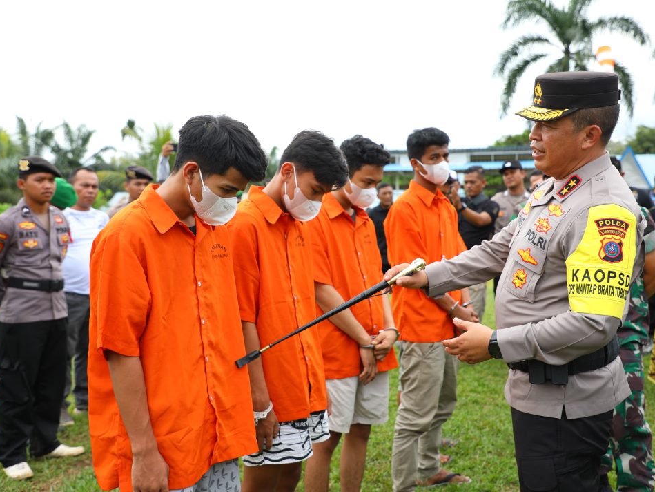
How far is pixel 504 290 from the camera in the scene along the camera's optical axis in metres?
2.39

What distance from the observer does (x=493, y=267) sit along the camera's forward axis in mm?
2839

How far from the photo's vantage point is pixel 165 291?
2.09 m

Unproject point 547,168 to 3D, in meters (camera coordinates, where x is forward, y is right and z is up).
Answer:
(2.37, 0.89, 0.32)

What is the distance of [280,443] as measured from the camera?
265 centimetres

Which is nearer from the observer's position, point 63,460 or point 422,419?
point 422,419

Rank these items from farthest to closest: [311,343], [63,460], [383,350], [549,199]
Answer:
1. [63,460]
2. [383,350]
3. [311,343]
4. [549,199]

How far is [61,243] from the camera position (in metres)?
4.98

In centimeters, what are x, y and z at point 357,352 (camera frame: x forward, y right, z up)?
(334, 17, -61)

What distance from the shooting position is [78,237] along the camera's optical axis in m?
5.88

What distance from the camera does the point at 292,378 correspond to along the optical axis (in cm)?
267

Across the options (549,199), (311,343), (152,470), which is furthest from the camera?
(311,343)

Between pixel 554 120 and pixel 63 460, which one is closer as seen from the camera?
pixel 554 120

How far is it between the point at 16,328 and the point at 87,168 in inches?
88.1

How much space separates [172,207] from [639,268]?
6.18 ft

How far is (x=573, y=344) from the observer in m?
2.05

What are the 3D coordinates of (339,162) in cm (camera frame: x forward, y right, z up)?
(289, 6, 41)

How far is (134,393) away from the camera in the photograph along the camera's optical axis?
1.99 meters

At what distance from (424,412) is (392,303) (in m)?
0.76

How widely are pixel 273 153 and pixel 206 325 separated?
37.9 meters

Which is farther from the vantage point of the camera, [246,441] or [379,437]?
[379,437]

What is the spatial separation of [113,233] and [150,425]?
0.67m

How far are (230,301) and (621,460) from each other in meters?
2.51
